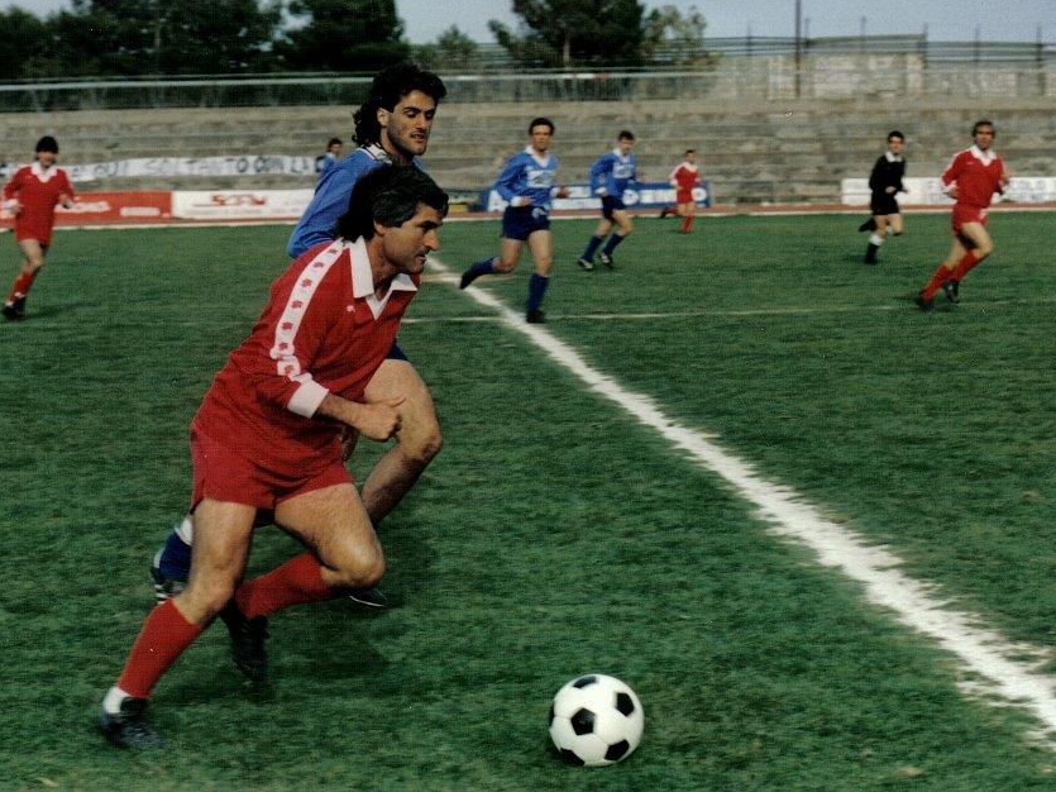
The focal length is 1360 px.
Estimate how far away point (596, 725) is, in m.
3.76
